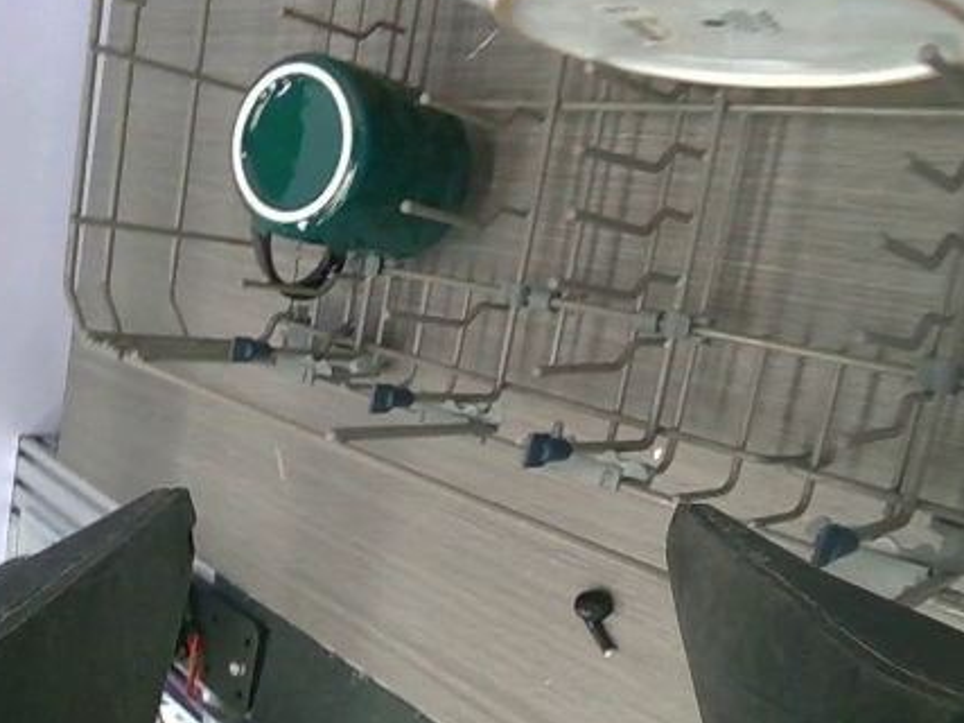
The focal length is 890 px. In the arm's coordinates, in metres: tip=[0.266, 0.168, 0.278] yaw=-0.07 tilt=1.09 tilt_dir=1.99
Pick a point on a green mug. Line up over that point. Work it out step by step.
Green mug: at (337, 143)
Going straight down, the gripper lands at: (885, 467)
Offset right in the image ≈ -0.183 m
Offset up in the image ≈ 0.135 m
Image right, in the arm's axes = (cos(yaw), sin(yaw)) = (cos(-0.07), sin(-0.07)) = (0.998, -0.070)
Image up, in the arm's axes = (-sin(yaw), cos(yaw)) = (0.070, 0.998)
Move = offset right · image right + offset up · image up = -0.183 · (0.998, -0.070) + 0.135 · (0.070, 0.998) = (-0.173, 0.148) m
Target = tip + move = (0.266, 0.168) + (-0.173, 0.148) = (0.093, 0.316) m
Distance to move = √((-0.173)² + 0.148²) = 0.228 m
Already lined up (within 0.02 m)? 0.228 ≥ 0.02, so no
